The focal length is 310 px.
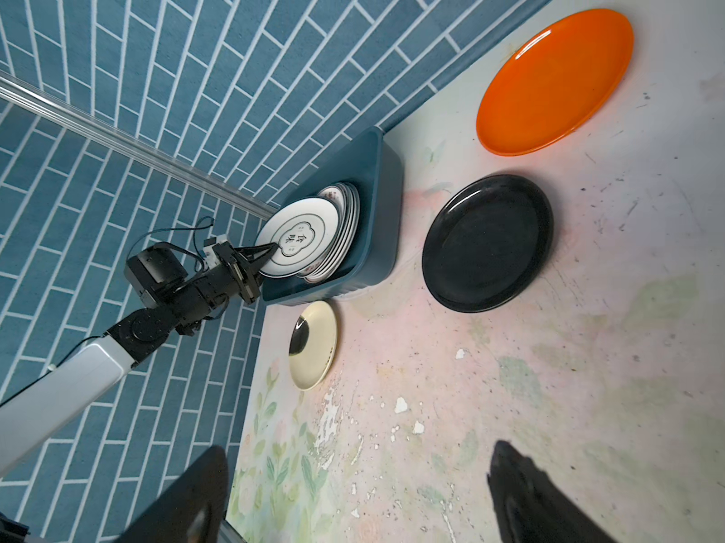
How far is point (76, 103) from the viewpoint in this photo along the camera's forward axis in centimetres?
64.2

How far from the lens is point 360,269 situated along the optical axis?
0.417m

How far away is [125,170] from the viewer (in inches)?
27.89

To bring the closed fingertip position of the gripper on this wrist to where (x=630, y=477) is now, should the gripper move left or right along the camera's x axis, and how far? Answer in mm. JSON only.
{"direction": "right", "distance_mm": 192}

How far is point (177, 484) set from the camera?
0.243 feet

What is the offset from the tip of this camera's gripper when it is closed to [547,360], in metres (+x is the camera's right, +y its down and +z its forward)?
(0.169, 0.021, 0.184)

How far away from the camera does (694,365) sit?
8.31 inches

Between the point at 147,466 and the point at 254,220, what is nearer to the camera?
the point at 147,466

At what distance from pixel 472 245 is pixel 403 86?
335 millimetres

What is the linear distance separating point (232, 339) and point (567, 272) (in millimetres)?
741

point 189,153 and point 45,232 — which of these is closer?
point 45,232

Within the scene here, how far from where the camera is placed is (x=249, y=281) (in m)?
0.510

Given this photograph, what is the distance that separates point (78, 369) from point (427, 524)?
426 millimetres

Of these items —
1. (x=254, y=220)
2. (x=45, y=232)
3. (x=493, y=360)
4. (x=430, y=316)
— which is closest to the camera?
(x=493, y=360)

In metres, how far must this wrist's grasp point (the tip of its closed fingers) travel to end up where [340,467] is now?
0.392

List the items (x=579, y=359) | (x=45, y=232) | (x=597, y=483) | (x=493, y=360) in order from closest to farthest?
(x=597, y=483), (x=579, y=359), (x=493, y=360), (x=45, y=232)

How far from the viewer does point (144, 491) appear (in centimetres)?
59.3

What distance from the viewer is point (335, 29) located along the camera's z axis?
0.479 meters

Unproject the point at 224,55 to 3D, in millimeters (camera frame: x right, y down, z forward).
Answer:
(-235, -342, 525)

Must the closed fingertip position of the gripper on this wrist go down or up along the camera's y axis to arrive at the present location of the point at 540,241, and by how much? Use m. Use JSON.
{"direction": "up", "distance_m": 0.081}

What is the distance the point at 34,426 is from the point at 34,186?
520mm

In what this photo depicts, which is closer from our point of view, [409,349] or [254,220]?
[409,349]

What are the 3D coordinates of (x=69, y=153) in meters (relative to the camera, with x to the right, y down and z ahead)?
(-0.629, -0.237, 0.646)

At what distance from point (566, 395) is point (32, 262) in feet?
2.846

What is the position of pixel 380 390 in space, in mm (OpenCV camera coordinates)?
(25, 152, 412)

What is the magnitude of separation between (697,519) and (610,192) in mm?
230

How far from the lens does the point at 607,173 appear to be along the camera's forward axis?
0.291 meters
